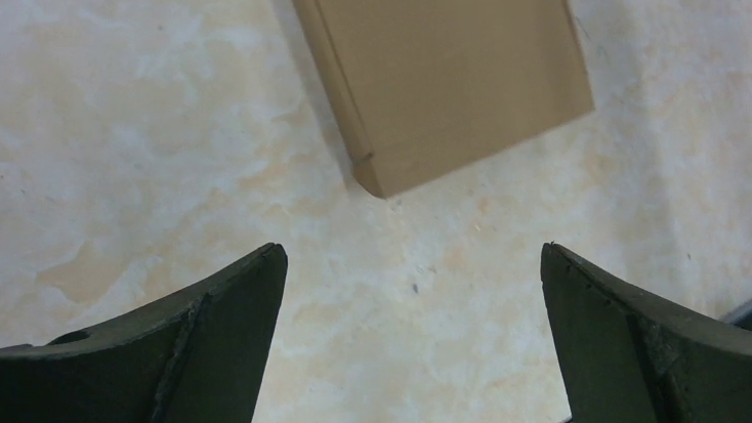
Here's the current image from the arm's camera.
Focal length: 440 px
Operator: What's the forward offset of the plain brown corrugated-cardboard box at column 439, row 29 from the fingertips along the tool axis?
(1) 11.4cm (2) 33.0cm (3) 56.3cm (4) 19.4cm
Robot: 4
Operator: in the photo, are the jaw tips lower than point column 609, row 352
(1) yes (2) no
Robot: 2
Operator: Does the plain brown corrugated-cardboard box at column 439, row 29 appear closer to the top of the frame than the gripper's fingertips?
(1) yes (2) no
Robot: 1
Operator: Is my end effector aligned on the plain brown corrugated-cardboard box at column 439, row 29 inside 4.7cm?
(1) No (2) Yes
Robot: 2
